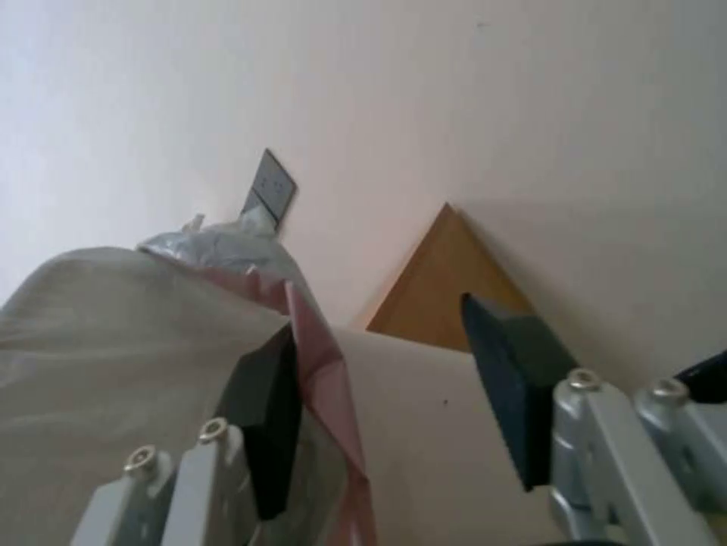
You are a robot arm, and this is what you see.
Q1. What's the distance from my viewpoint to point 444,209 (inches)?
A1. I'd estimate 23.9 in.

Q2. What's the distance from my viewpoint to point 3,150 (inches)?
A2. I'd estimate 51.3 in.

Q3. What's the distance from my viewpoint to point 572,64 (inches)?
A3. I'd estimate 19.1 in.

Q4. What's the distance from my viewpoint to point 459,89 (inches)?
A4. I'd estimate 22.1 in.

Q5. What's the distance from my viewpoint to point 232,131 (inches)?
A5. I'd estimate 31.5 in.

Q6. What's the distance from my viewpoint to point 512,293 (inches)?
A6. I'd estimate 23.8 in.

